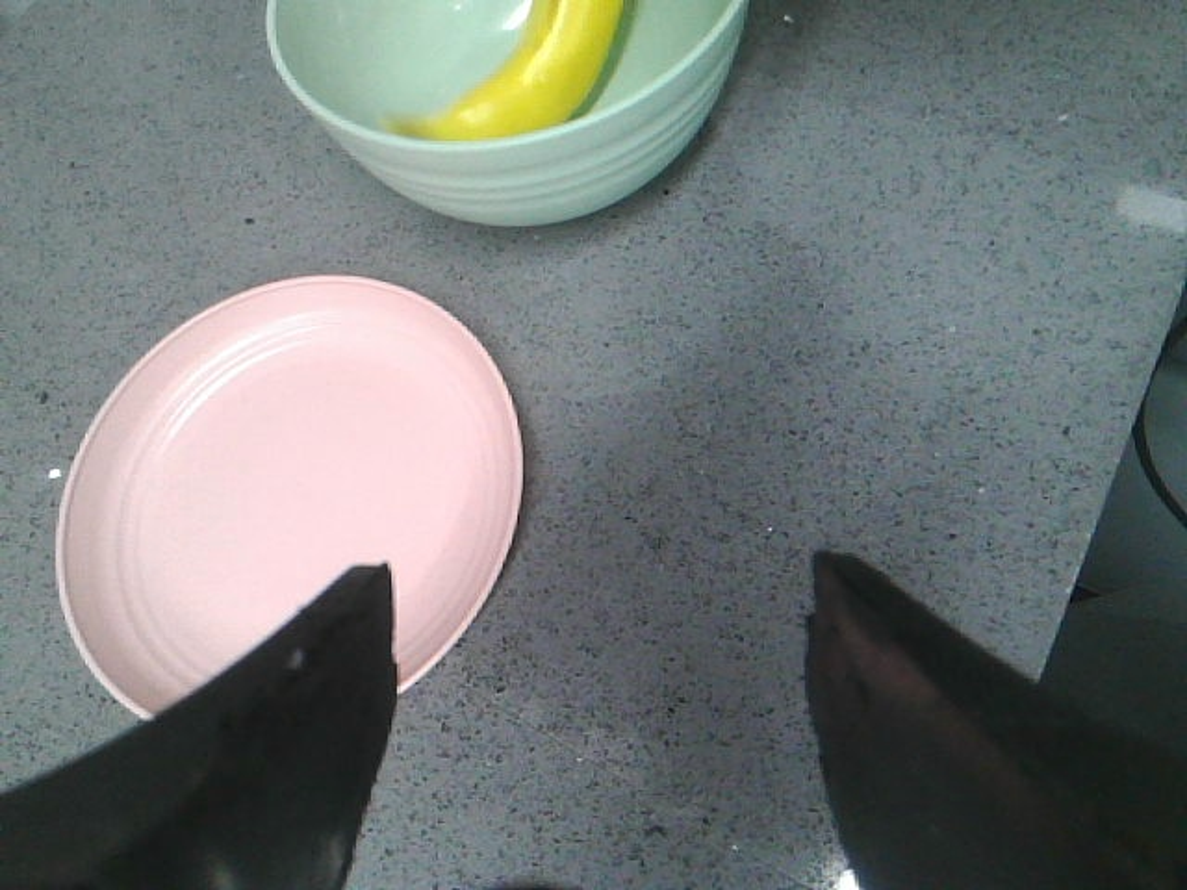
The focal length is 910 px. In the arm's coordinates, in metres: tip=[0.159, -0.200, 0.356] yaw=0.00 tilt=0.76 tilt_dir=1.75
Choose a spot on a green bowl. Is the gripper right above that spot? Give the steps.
Green bowl: at (360, 63)
Where the gripper would land: (677, 742)
Error right in the picture: about -0.137 m
Error up in the picture: about 0.285 m
Picture right, in the arm's axes = (cos(yaw), sin(yaw)) = (cos(0.00), sin(0.00)) = (1.000, 0.000)
Picture up, in the arm's axes = (-sin(yaw), cos(yaw)) = (0.000, 1.000)
Move = error right * picture right + error up * picture up = -0.137 * (1.000, 0.000) + 0.285 * (0.000, 1.000) = (-0.137, 0.285) m
New position = tip + move = (0.159, -0.200) + (-0.137, 0.285) = (0.022, 0.085) m
Distance to move = sqrt((-0.137)^2 + 0.285^2) = 0.316 m
Lined up (within 0.02 m)? 0.316 >= 0.02, so no
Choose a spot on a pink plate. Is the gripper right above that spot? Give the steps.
Pink plate: at (319, 427)
Where the gripper would land: (677, 742)
Error right in the picture: about -0.155 m
Error up in the picture: about 0.127 m
Picture right, in the arm's axes = (cos(yaw), sin(yaw)) = (cos(0.00), sin(0.00)) = (1.000, 0.000)
Picture up, in the arm's axes = (-sin(yaw), cos(yaw)) = (0.000, 1.000)
Move = error right * picture right + error up * picture up = -0.155 * (1.000, 0.000) + 0.127 * (0.000, 1.000) = (-0.155, 0.127) m
New position = tip + move = (0.159, -0.200) + (-0.155, 0.127) = (0.004, -0.073) m
Distance to move = sqrt((-0.155)^2 + 0.127^2) = 0.200 m
Lined up (within 0.02 m)? 0.200 >= 0.02, so no
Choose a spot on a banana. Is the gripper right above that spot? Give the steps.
Banana: at (542, 84)
Where the gripper would land: (677, 742)
Error right in the picture: about -0.051 m
Error up in the picture: about 0.260 m
Picture right, in the arm's axes = (cos(yaw), sin(yaw)) = (cos(0.00), sin(0.00)) = (1.000, 0.000)
Picture up, in the arm's axes = (-sin(yaw), cos(yaw)) = (0.000, 1.000)
Move = error right * picture right + error up * picture up = -0.051 * (1.000, 0.000) + 0.260 * (0.000, 1.000) = (-0.051, 0.260) m
New position = tip + move = (0.159, -0.200) + (-0.051, 0.260) = (0.108, 0.060) m
Distance to move = sqrt((-0.051)^2 + 0.260^2) = 0.265 m
Lined up (within 0.02 m)? 0.265 >= 0.02, so no
